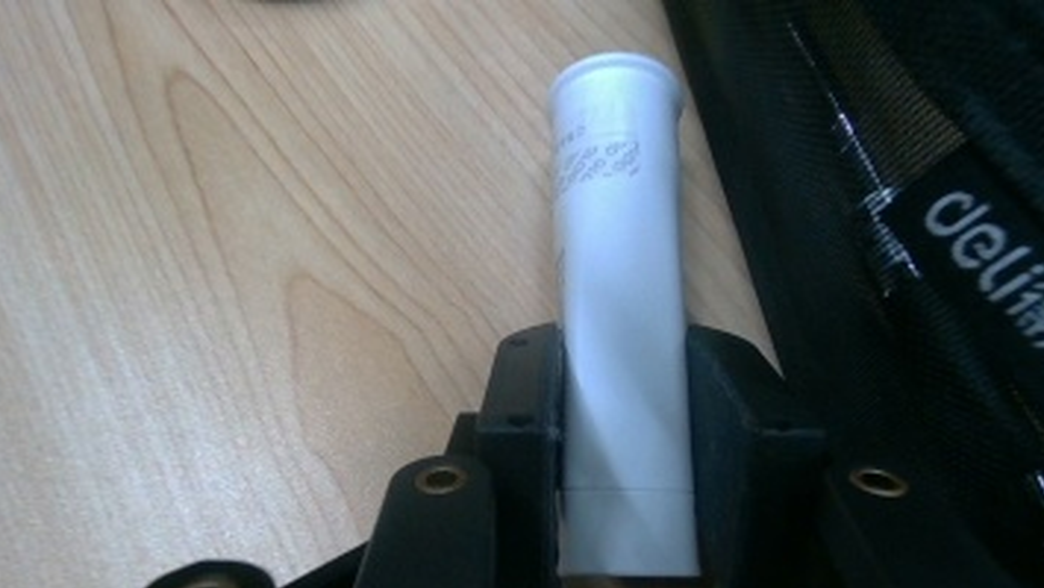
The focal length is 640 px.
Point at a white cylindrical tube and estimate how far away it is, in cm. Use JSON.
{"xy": [616, 98], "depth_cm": 10.3}
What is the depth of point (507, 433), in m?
0.073
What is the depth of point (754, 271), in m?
0.129
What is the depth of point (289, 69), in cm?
14.1
